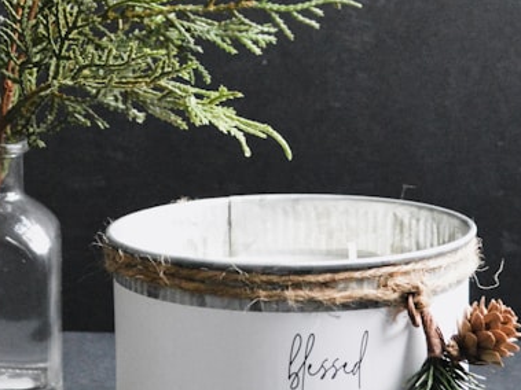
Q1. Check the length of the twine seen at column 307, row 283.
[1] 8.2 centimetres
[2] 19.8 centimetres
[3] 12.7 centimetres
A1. [3] 12.7 centimetres

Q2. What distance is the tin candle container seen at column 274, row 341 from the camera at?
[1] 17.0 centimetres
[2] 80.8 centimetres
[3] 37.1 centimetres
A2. [2] 80.8 centimetres

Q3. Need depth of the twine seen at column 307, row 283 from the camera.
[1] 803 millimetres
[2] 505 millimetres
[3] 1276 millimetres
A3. [1] 803 millimetres

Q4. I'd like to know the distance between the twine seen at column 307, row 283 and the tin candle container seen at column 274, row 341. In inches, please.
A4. 0.9 inches

